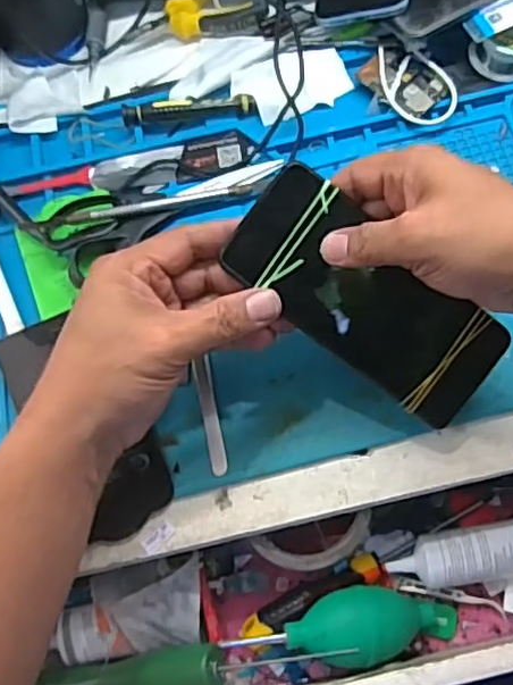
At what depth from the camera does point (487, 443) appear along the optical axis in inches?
16.17

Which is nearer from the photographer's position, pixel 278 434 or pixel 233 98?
pixel 278 434

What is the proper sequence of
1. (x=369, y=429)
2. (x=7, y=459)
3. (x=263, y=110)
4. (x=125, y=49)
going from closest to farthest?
(x=7, y=459) → (x=369, y=429) → (x=263, y=110) → (x=125, y=49)

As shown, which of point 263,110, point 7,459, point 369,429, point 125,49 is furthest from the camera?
point 125,49

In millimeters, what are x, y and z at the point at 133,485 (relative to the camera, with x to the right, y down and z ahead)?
(-75, 91, 436)

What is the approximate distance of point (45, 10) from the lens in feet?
1.87

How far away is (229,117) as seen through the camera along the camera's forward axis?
543 millimetres

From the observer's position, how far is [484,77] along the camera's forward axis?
51.7 cm

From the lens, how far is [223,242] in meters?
0.40

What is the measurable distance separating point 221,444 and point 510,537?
0.21m

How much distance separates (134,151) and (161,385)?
25.8cm

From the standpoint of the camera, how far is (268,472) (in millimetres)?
428

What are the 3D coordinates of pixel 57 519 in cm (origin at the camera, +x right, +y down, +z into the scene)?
(-9.9, 9.1, 35.8)

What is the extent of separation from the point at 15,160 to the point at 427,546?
0.43 metres

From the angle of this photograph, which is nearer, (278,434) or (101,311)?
(101,311)

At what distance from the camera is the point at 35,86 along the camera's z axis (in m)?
0.58

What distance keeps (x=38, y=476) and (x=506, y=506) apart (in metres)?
0.32

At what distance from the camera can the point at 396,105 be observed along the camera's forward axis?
0.51 meters

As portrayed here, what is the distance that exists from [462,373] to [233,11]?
0.37 m

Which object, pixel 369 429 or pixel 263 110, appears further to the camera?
pixel 263 110

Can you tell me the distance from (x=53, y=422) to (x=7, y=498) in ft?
0.14

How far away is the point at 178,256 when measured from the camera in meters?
0.39

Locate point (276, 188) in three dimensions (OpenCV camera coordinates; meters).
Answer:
(0.013, -0.086, 0.381)
